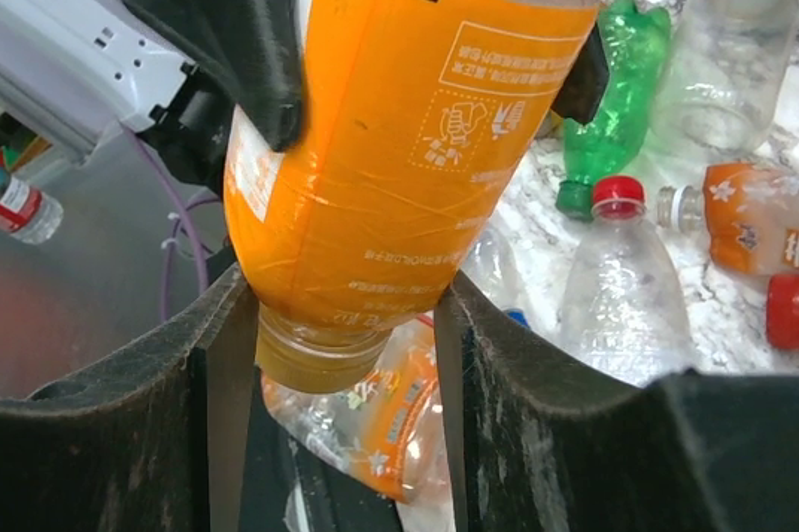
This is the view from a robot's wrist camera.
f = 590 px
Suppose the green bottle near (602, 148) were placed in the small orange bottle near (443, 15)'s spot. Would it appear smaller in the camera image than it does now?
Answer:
no
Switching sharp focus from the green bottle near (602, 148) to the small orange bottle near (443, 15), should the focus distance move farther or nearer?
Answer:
nearer
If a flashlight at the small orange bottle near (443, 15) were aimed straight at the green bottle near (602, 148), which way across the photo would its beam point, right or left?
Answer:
right
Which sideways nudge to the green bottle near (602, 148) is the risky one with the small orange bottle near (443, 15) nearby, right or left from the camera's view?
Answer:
left
